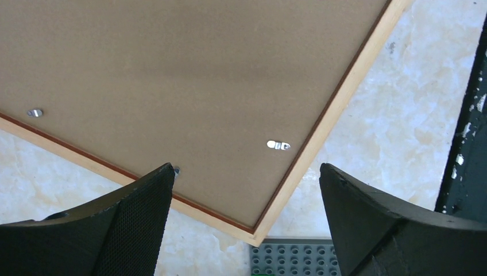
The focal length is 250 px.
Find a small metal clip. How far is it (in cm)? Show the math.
Location: (274, 145)
Edges: (267, 143), (289, 147)
Apparent size = sqrt((289 - 267)^2 + (147 - 143)^2) = 22 px
Real size ≈ 2.5 cm
Depth = focal length * real size / apparent size = 250 * 2.5 / 22 = 28.4 cm
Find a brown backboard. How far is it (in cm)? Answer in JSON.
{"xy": [174, 81], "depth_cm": 25.7}
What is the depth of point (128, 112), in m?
0.274
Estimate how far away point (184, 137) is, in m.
0.275
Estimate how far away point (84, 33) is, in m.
0.255
